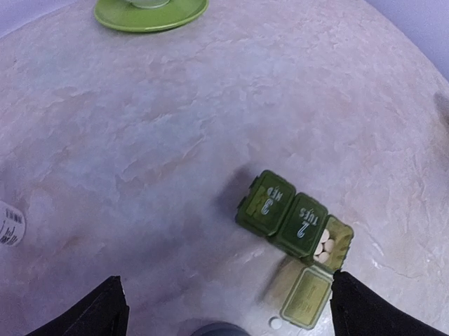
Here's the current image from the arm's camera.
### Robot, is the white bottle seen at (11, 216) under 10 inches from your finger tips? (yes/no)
Yes

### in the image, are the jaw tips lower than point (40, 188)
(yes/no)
Yes

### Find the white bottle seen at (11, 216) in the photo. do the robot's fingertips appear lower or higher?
Lower

